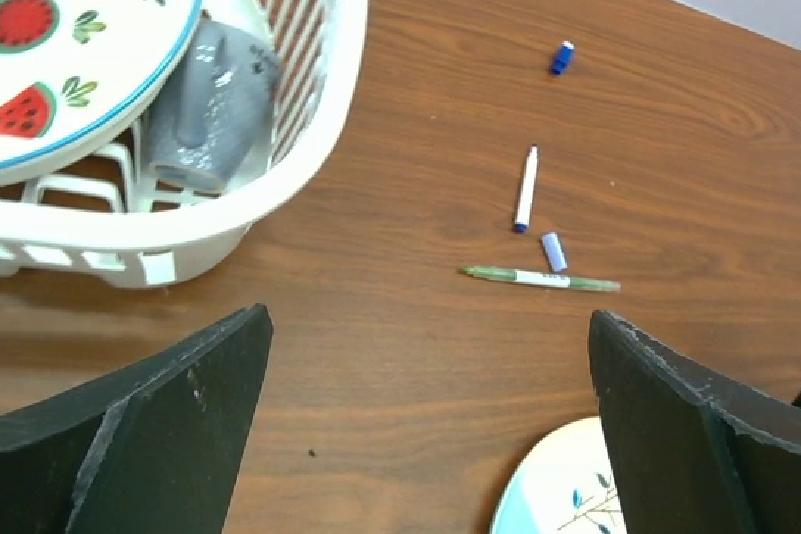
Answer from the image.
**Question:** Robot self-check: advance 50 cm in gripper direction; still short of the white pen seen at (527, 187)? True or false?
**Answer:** False

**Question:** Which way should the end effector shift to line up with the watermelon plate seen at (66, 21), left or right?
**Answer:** Left

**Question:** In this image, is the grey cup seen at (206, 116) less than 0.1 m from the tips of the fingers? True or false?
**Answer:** False

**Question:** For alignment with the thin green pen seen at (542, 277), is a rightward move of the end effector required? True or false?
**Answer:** True

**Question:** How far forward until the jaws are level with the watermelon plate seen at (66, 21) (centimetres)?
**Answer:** 20.0 cm

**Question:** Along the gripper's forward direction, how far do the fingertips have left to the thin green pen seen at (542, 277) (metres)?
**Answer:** 0.192 m

